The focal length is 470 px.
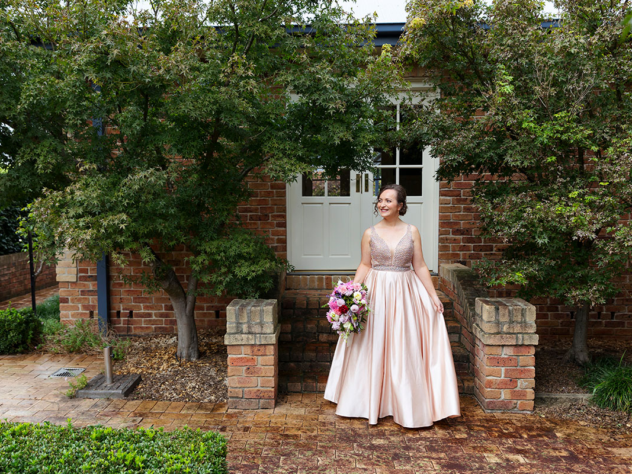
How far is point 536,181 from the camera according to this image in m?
4.77

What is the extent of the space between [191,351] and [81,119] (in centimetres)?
266

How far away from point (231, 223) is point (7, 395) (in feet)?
9.20

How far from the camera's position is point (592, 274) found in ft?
14.1

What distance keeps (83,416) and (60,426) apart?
1490 mm

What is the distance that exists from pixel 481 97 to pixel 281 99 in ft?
6.05

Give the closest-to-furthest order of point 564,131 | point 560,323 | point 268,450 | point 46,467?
point 46,467, point 268,450, point 564,131, point 560,323

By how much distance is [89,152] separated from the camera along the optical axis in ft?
14.0

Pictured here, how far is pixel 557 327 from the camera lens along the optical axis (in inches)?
243

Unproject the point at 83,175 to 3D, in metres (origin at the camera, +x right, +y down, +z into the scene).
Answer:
(-2.03, -0.54, 4.11)

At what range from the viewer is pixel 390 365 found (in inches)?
154

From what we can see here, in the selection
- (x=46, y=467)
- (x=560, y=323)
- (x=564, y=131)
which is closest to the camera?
(x=46, y=467)

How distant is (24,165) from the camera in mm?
4338

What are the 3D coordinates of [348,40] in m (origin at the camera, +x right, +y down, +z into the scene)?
(0.29, -1.78, 4.30)

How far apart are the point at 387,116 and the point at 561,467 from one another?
10.7 feet

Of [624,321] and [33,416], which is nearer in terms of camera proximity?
[33,416]

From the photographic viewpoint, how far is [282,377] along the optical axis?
4612 millimetres

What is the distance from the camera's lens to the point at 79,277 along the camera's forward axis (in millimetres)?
6101

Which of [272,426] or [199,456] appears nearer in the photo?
[199,456]

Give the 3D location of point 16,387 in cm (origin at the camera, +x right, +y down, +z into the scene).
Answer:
(-294, 148, 461)

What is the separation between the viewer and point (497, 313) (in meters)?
4.07

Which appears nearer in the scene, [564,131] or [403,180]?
[564,131]

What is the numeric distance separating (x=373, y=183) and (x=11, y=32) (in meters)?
4.16
